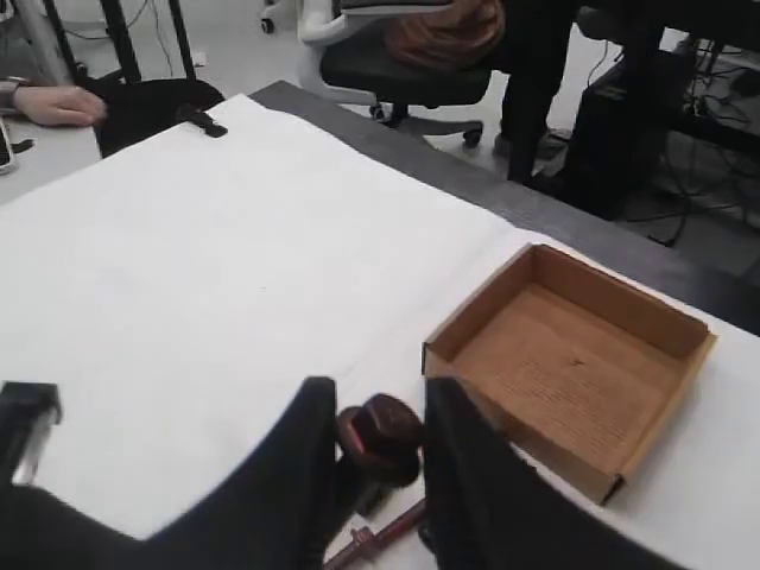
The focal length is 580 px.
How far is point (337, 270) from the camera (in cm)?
52.7
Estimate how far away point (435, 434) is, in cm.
10.1
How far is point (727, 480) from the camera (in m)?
0.39
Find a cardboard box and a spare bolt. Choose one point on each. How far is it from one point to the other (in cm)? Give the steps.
Cardboard box: at (582, 358), depth ≈ 45.6 cm
Spare bolt: at (374, 540), depth ≈ 34.5 cm
Offset across the image ≈ 18.3 cm
Depth offset = 45.6 - 34.5 = 11.1 cm
Straight-line distance = sqrt(offset across the image^2 + depth offset^2) = sqrt(18.3^2 + 11.1^2) = 21.4 cm
